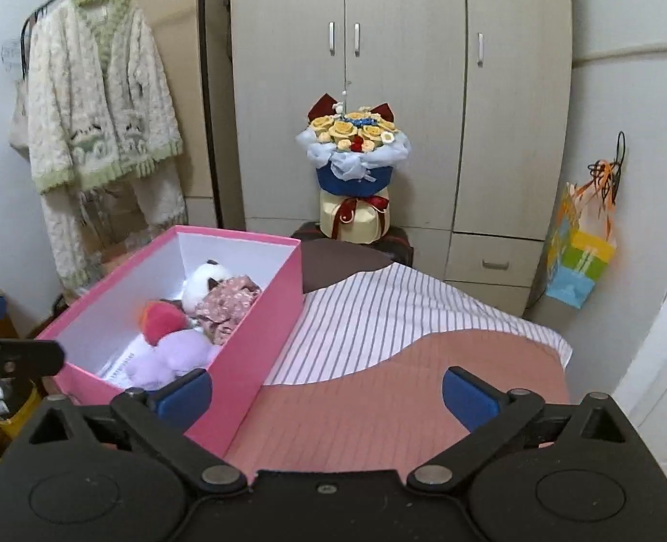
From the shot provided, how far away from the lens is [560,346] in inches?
18.73

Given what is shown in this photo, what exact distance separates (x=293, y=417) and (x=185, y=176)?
1216 mm

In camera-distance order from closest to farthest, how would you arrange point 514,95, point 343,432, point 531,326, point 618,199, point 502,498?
point 502,498, point 343,432, point 531,326, point 618,199, point 514,95

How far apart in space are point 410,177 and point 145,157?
2.896ft

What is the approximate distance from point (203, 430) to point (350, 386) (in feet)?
0.603

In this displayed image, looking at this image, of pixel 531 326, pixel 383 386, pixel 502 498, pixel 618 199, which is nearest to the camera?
pixel 502 498

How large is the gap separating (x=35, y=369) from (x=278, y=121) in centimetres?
105.5

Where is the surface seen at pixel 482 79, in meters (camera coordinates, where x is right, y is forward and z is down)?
(0.436, 0.884, -0.568)

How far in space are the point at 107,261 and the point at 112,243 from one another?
41.3cm

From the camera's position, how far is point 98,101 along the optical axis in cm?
82.7

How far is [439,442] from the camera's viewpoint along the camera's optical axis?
323 mm

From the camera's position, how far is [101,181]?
909 millimetres

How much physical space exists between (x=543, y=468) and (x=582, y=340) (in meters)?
0.935

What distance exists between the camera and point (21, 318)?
1179 millimetres

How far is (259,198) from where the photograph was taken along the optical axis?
118.3 centimetres

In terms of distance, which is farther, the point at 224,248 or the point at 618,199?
the point at 618,199

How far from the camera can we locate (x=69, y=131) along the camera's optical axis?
0.775 meters

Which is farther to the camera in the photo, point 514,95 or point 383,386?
point 514,95

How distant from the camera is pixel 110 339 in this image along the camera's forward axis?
382mm

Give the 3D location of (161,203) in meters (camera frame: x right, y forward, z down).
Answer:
(-0.662, 1.261, -0.269)

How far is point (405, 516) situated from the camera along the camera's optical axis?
0.046 m

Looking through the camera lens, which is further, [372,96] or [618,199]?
[372,96]

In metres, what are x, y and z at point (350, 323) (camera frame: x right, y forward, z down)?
(0.023, 0.480, 0.070)
